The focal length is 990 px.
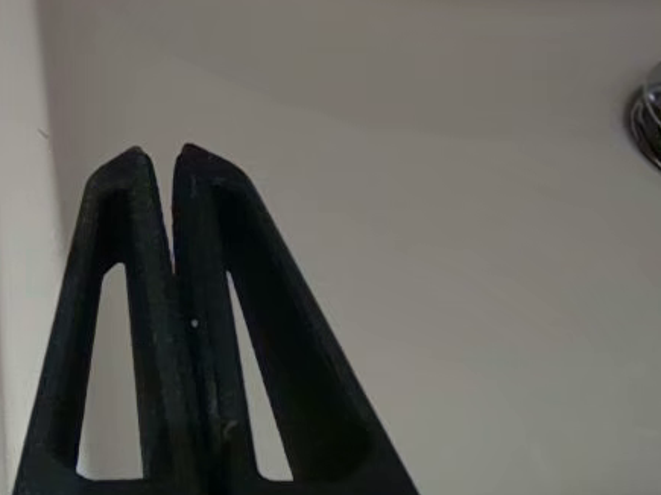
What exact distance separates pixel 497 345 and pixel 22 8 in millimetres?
186

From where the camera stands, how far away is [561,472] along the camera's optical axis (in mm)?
318

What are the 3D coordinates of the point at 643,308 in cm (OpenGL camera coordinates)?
(10.1, -2.0, -36.8)

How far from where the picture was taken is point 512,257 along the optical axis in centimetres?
37.2

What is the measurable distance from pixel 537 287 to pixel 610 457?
0.064 m

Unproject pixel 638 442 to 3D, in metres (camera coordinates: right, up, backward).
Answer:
(0.089, -0.059, -0.331)

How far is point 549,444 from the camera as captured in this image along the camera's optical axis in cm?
32.3

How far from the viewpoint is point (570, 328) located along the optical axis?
35.5 cm

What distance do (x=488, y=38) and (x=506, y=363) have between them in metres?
0.177

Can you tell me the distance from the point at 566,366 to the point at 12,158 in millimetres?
194

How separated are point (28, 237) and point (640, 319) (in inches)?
8.77

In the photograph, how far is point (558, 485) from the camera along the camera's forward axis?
1.031 feet

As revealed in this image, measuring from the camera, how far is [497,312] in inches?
13.92

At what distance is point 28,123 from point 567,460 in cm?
18.9

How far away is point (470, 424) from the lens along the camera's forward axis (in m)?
0.321

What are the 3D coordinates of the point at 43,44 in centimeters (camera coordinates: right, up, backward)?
(-7.9, 5.7, -26.5)

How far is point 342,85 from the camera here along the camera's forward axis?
0.421 metres

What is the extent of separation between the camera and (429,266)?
0.361 metres
